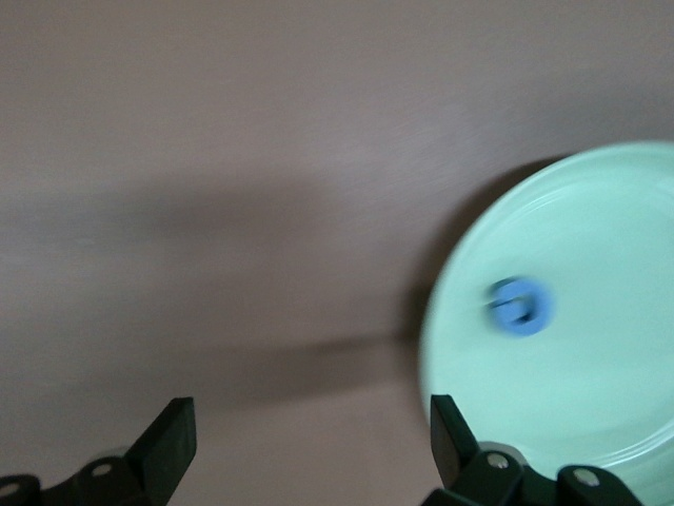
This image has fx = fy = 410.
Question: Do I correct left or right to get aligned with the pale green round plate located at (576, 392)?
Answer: right

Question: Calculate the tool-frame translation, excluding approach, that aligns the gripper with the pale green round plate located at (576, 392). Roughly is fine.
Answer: right by 6 inches, down by 1 inch

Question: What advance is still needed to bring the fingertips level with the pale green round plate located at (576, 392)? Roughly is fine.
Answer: about 2 inches

